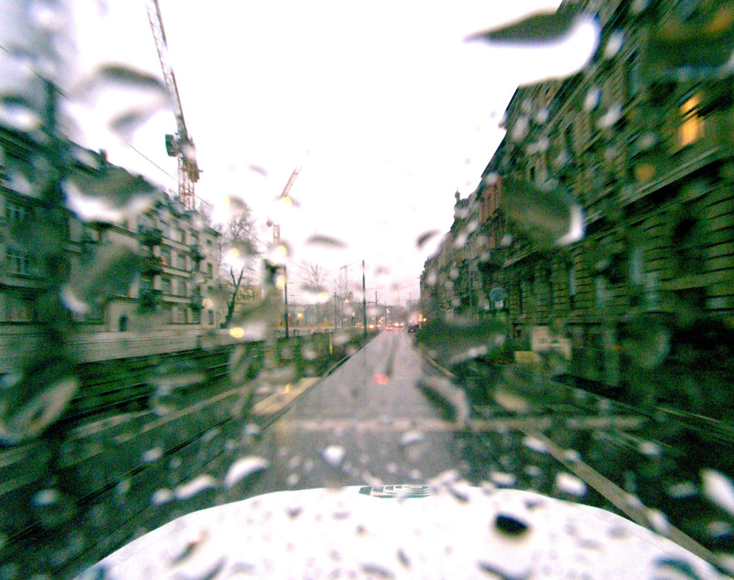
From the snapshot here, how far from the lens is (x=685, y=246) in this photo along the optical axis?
618 inches

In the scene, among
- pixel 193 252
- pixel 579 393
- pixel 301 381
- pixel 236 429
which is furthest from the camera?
pixel 193 252

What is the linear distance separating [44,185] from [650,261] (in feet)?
62.5

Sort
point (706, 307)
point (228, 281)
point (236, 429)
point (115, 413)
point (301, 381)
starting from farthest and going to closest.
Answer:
1. point (228, 281)
2. point (706, 307)
3. point (301, 381)
4. point (236, 429)
5. point (115, 413)

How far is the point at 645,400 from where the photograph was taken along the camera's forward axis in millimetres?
8010

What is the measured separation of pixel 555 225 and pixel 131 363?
78.7 ft

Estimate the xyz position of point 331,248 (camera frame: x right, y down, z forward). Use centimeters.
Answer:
(-162, -184, 2037)

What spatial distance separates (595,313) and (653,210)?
6.95 m

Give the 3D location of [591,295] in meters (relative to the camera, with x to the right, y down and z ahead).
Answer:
(11.90, 0.29, 22.23)

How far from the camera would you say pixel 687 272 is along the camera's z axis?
1526 centimetres

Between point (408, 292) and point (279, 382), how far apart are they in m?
55.1

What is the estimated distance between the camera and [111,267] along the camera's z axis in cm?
3991

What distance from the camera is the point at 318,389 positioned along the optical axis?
403 inches

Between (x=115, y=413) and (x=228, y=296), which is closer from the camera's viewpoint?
(x=115, y=413)

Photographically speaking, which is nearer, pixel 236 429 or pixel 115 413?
pixel 115 413

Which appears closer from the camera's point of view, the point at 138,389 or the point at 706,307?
the point at 138,389

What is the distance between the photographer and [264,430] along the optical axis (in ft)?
20.6

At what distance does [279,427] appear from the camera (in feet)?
21.6

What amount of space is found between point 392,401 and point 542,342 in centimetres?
1098

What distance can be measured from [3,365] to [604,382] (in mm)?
19840

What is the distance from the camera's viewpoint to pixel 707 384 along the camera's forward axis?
30.4 ft

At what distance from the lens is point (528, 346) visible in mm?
19568

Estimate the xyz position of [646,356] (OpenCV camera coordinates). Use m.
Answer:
(10.78, 2.54, 15.91)
